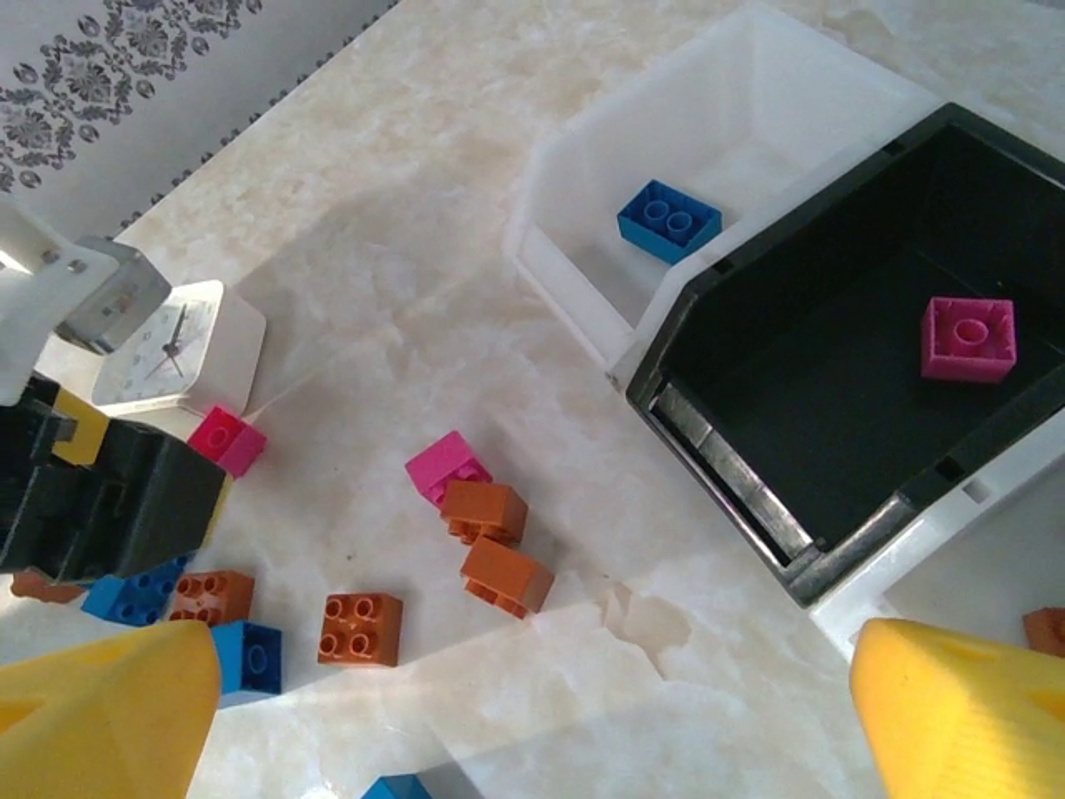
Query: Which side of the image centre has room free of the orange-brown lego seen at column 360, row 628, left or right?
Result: right
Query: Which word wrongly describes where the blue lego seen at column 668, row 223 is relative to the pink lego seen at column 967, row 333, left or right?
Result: right
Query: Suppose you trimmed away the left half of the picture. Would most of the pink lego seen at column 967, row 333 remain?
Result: yes
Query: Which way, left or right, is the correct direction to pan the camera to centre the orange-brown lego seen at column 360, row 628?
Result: left
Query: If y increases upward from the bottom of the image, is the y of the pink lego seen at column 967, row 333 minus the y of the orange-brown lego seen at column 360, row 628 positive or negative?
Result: positive
